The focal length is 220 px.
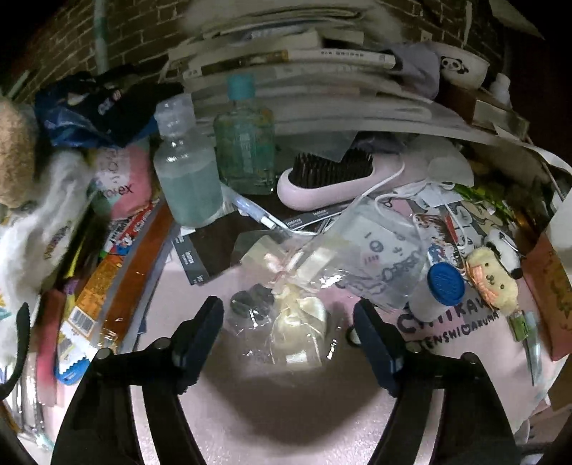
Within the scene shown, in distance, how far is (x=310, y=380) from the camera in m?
0.107

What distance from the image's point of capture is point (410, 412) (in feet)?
0.137

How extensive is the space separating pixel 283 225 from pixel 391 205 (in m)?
0.118

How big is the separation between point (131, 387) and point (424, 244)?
0.816ft

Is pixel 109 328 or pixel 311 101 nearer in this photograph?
pixel 109 328

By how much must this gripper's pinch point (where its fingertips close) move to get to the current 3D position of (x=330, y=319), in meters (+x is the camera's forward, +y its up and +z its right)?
(0.001, -0.013, 0.029)

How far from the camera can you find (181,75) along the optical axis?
0.203 meters

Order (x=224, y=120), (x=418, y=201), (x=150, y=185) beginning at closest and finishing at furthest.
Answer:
1. (x=224, y=120)
2. (x=150, y=185)
3. (x=418, y=201)

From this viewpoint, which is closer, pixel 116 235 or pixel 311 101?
pixel 116 235

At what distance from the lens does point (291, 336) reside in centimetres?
11.7

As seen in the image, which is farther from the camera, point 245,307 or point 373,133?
point 373,133

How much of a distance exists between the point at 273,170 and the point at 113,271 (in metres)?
0.164

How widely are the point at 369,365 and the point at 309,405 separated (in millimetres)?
43

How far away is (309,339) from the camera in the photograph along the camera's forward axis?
11.5cm

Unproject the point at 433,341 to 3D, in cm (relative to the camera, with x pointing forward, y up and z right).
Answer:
(11.7, -6.8, 10.3)

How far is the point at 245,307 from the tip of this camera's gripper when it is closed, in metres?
0.027

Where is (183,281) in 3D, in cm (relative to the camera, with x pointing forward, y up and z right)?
(14.6, -2.7, -7.5)

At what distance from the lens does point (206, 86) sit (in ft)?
0.626

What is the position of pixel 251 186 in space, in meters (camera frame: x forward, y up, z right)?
(0.196, 0.052, -0.031)

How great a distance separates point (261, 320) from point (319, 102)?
0.646ft

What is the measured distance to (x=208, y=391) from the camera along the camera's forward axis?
10.0 centimetres

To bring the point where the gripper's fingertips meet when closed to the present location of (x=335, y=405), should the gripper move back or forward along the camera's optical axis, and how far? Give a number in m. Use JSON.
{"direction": "back", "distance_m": 0.034}

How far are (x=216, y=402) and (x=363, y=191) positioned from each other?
0.664ft

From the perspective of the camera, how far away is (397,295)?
141 mm

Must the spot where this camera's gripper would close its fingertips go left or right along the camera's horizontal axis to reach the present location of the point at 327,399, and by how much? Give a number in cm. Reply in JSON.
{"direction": "right", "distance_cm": 2.3}

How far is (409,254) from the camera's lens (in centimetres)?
16.6

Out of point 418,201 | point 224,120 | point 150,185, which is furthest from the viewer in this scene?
point 418,201
